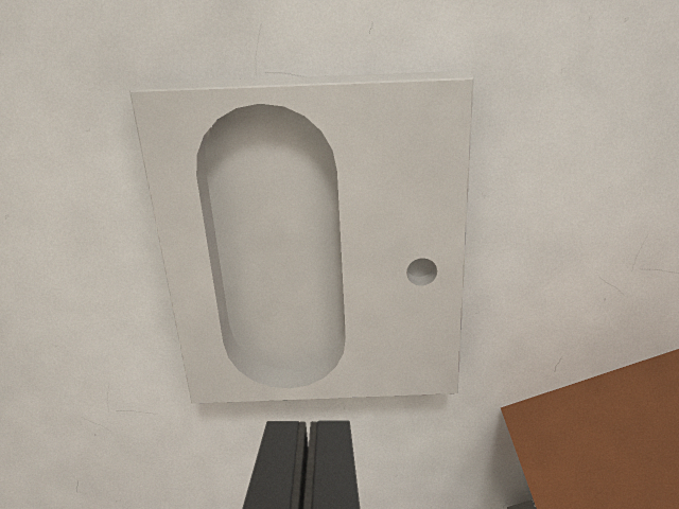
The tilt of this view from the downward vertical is 25 degrees.
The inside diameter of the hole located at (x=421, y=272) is 11 millimeters.
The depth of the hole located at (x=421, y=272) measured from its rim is 7 millimeters.
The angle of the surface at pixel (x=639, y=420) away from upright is 0 degrees.
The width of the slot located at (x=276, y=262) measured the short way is 45 millimeters.
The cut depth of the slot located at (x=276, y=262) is 12 millimeters.
